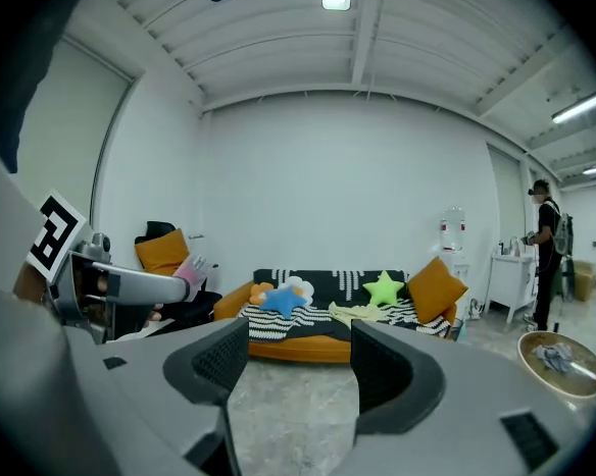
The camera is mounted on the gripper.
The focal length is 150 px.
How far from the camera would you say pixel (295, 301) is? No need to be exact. 117 centimetres.
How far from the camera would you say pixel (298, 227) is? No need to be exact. 151 centimetres.
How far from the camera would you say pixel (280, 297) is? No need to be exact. 114 centimetres.
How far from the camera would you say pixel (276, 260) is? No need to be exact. 153 centimetres.
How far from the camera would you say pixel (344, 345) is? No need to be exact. 79 centimetres.
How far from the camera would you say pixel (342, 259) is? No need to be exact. 145 centimetres.
